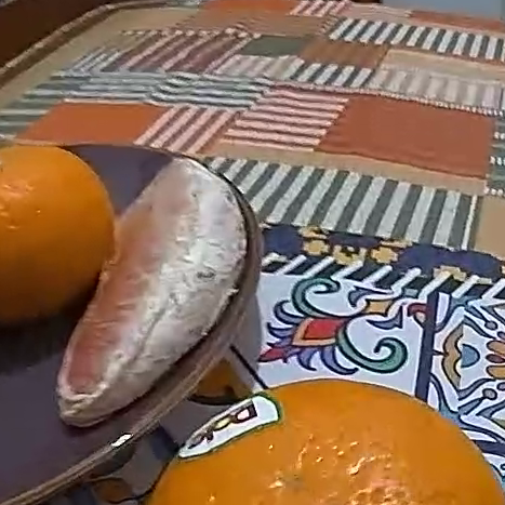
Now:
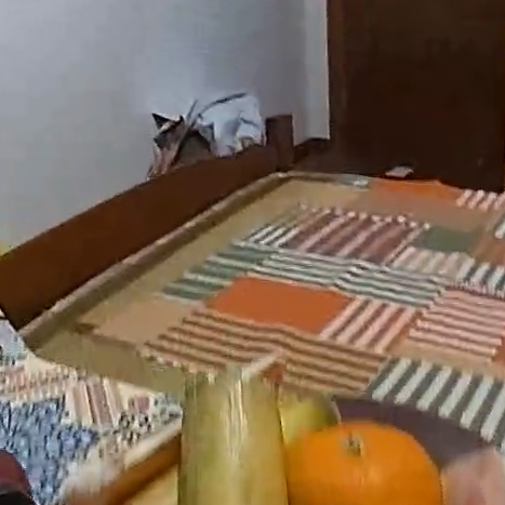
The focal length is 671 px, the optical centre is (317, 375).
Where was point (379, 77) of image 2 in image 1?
out of view
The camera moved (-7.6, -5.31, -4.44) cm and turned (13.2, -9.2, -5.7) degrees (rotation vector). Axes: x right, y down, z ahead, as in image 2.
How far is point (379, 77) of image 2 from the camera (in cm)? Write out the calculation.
Same point in image 1: out of view, so can't triangulate
Depth ≈ 262.7 cm
